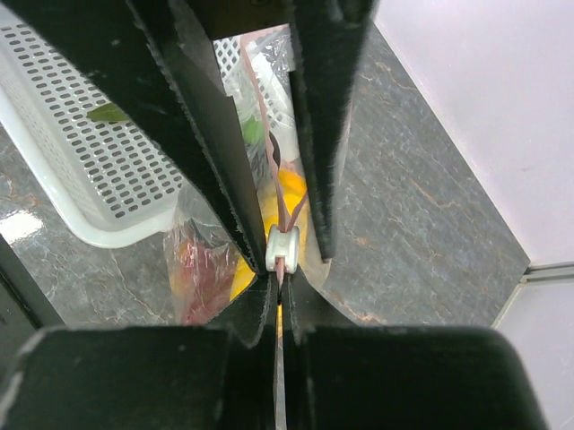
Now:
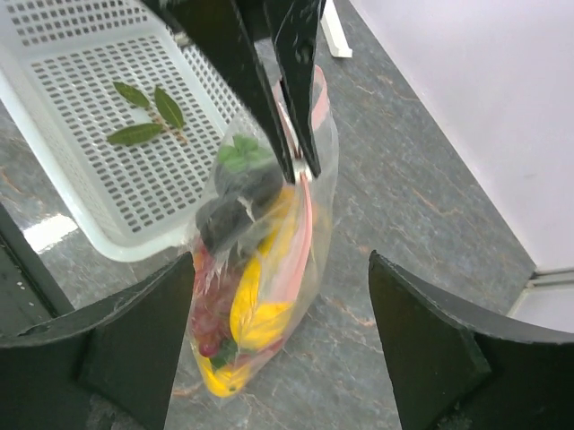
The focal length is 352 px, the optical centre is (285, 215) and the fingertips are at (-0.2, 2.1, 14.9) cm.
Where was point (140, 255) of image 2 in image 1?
[123, 241]
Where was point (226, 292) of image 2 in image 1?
[225, 287]
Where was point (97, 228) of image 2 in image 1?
[75, 210]
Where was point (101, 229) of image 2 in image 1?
[80, 212]
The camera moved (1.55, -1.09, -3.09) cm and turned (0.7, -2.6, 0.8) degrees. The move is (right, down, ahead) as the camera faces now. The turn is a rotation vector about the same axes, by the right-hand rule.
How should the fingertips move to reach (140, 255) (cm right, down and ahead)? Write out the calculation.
Match in image 1: (123, 241)
Lens distortion: small
Corrected for the turn = (123, 241) rotated by (-0.7, 2.6, -0.8) degrees = (142, 247)
Shift in y = 247 - 255 = -8 px, too small to triangulate
Estimated depth ≈ 33.1 cm
Right of the camera = (x - centre x) * depth / focal length = (140 - 285) * 33.1 / 352 = -13.6 cm
Down from the camera = (y - centre y) * depth / focal length = (255 - 215) * 33.1 / 352 = 3.8 cm
Offset = (right, down, depth) - fingertips = (-13.6, 3.8, 33.1) - (-0.2, 2.1, 14.9) = (-13.4, 1.7, 18.2) cm
Would closing now pinch that exact spot? no
